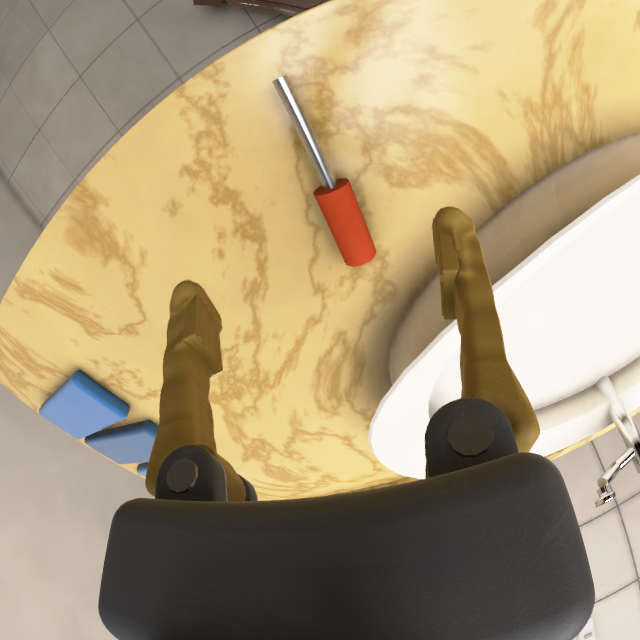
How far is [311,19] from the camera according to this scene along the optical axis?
0.13 m

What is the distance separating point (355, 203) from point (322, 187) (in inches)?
1.00

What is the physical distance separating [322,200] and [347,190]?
1.8cm

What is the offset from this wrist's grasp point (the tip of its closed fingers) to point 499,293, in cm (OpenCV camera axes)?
(11.9, 0.5, 4.9)

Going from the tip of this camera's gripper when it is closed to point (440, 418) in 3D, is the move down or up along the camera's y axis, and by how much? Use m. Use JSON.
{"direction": "down", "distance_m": 0.042}

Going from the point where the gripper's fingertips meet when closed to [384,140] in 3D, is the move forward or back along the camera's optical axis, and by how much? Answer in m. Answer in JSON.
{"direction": "forward", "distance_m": 0.054}

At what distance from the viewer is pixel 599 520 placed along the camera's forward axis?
0.76m

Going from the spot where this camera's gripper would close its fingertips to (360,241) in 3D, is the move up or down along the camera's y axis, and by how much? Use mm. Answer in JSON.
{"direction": "up", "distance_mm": 32}

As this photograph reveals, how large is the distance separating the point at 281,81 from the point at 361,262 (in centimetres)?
13.5

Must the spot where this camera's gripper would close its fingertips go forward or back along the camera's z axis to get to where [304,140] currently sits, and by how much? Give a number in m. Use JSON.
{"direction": "forward", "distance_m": 0.039}

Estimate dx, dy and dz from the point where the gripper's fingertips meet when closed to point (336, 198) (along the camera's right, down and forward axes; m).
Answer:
(0.012, -0.055, 0.057)

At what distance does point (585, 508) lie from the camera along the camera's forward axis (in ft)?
2.76

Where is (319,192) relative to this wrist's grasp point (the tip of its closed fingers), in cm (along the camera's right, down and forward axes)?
(0.1, -6.2, 6.3)

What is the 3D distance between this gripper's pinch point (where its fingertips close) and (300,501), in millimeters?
103

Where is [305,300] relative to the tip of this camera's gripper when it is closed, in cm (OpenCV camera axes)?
(-1.1, 0.5, 14.4)

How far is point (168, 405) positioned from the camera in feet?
0.28

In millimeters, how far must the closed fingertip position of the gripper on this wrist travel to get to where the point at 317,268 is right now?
124

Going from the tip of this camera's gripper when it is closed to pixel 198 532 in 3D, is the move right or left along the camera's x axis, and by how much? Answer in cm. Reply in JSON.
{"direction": "left", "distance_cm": 1.9}

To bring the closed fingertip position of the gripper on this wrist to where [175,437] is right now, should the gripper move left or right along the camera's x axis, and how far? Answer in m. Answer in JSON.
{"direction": "left", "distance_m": 0.038}

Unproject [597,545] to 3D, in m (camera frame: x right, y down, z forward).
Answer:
(1.158, 0.941, 0.696)
